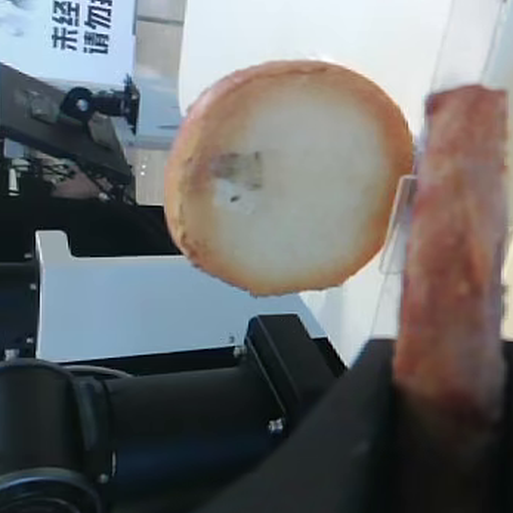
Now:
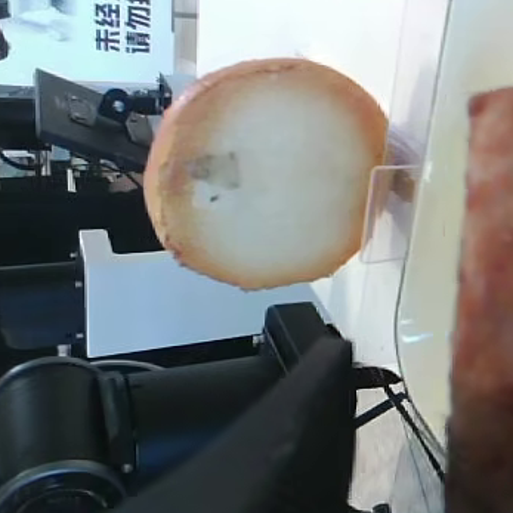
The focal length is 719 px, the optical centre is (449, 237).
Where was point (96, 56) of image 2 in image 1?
[53, 54]
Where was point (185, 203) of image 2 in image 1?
[205, 201]
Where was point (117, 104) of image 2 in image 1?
[81, 103]
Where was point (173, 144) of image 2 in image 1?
[199, 139]
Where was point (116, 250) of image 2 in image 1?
[75, 253]
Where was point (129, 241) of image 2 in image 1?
[83, 245]
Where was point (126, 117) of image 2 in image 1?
[89, 117]
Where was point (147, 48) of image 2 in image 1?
[105, 49]
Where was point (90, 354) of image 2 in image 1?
[40, 359]
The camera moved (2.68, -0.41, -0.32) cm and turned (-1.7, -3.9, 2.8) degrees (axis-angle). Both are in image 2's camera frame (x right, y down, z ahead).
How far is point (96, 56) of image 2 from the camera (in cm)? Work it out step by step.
Same point in image 1: (53, 54)
Lens distortion: small
Without the rotation = (53, 54) rotated by (1.7, 3.9, -2.8) degrees = (103, 56)
Disparity in x = 103 − 96 = 7 px, too small to triangulate
Depth ≈ 291.1 cm
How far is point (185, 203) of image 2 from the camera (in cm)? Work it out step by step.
Same point in image 1: (205, 201)
Lens distortion: small
Without the rotation = (205, 201) rotated by (1.7, 3.9, -2.8) degrees = (256, 191)
Disparity in x = 256 − 185 = 71 px
Pixels from centre = 256 − 449 = -193 px
Depth = (focal length × move right − pixels from centre × move ahead) ÷ disparity = (719 × 2.68 − (-193) × (-0.32)) ÷ 71 = (1926.92 − 61.76) ÷ 71 = 1865.16 ÷ 71 = 26.3 cm
